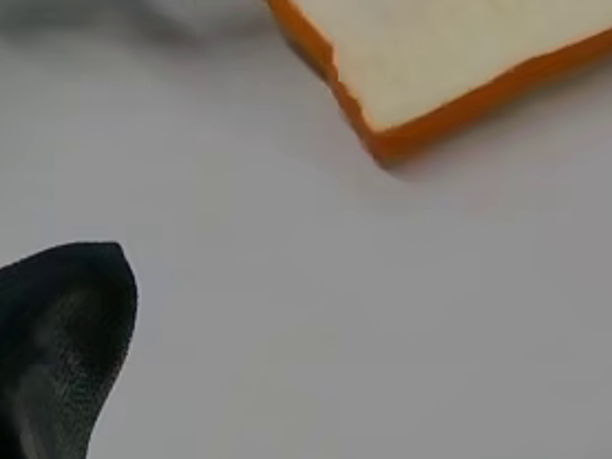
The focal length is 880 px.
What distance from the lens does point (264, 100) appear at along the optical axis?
29.7cm

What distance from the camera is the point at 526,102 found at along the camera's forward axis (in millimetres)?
286

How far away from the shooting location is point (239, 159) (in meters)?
0.279

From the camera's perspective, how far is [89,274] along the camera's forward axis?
0.092 m

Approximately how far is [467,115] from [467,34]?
3.1 centimetres

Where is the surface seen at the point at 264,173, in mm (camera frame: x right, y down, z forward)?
(-13, -18, 274)

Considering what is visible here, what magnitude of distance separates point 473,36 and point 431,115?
0.038 meters

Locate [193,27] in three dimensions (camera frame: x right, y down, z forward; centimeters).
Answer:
(-4.3, -7.7, 32.8)

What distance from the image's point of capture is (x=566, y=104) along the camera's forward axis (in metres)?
0.284

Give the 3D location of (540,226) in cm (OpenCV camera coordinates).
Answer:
(6.7, -0.1, 24.7)

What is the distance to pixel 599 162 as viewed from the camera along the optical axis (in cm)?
26.5

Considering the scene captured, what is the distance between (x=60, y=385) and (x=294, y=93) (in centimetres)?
22.5

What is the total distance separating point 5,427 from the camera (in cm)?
6.7

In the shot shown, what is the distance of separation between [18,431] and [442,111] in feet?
0.701

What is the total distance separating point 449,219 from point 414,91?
4.4 cm

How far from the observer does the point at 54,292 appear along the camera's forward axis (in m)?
0.085

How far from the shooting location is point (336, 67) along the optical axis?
27.9 centimetres
